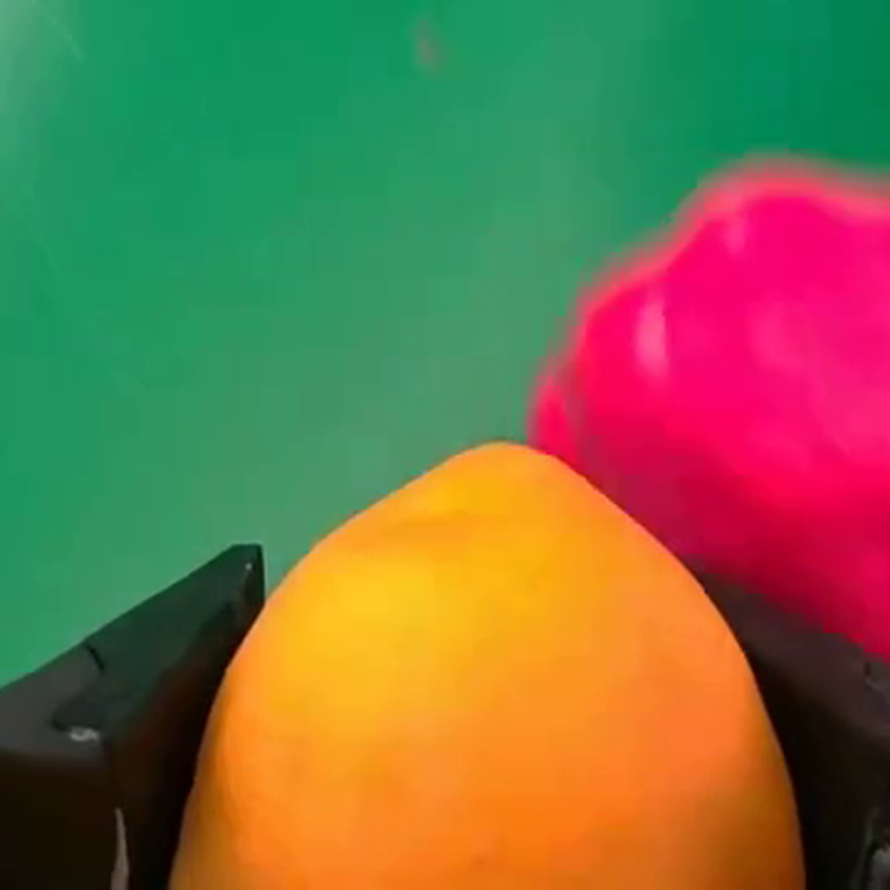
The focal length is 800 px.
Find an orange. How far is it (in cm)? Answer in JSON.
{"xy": [488, 728], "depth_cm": 6.2}
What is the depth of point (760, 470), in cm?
10.5
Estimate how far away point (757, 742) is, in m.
0.070
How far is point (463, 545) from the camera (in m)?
0.075
